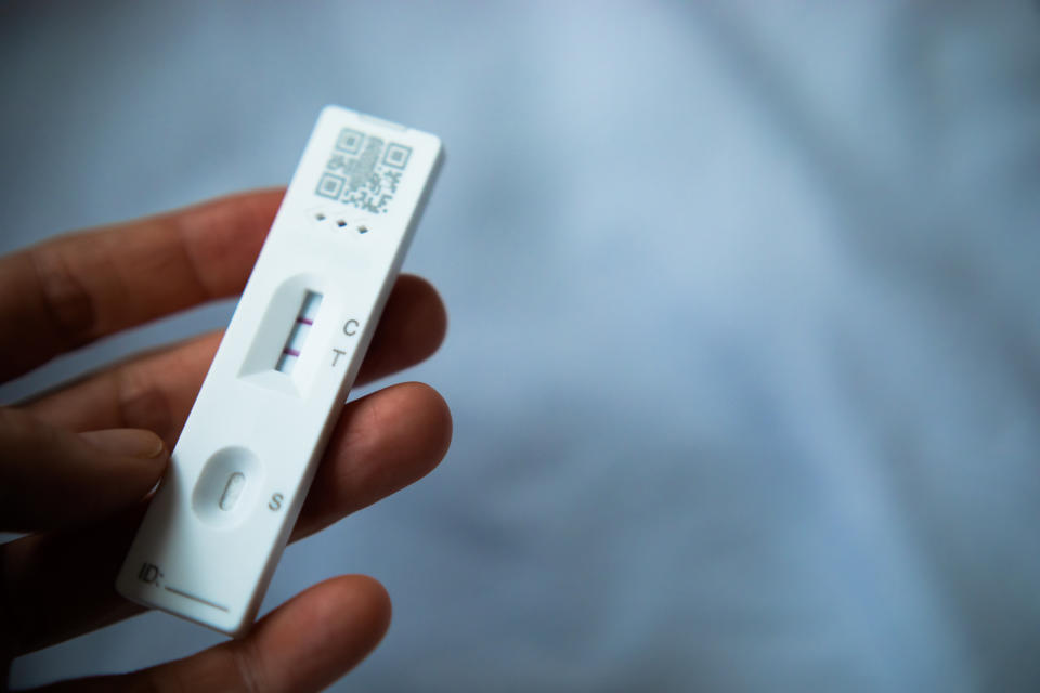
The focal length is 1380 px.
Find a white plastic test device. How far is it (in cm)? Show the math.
Position in the image: (281, 370)
Endpoints: (177, 613), (389, 123)
Span in pixels = √((389 − 177)² + (613 − 123)²) = 534 px
Real span ≈ 6.9 cm
Distance = focal length × real span / span in pixels = 1380 × 6.9 / 534 = 17.8 cm
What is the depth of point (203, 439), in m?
0.177
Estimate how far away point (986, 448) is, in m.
0.215
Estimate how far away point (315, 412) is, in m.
0.176
